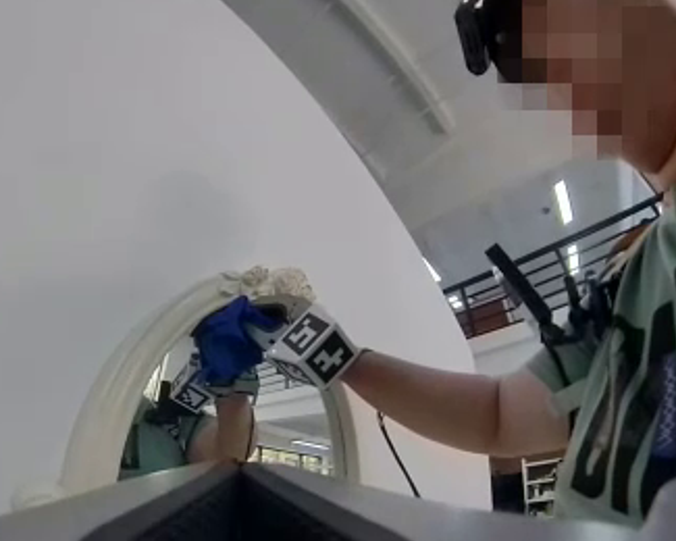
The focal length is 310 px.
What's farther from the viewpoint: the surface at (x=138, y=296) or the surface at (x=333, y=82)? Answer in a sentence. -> The surface at (x=333, y=82) is further away.
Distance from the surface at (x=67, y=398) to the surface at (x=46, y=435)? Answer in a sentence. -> The distance is about 4.6 cm.
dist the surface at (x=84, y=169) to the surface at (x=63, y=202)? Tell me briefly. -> About 7.5 cm apart.
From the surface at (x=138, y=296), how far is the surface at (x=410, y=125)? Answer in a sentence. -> It's about 547.1 cm.
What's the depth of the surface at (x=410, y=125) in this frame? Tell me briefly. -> Close to 507.2 cm.
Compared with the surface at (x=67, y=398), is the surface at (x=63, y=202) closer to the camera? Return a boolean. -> false
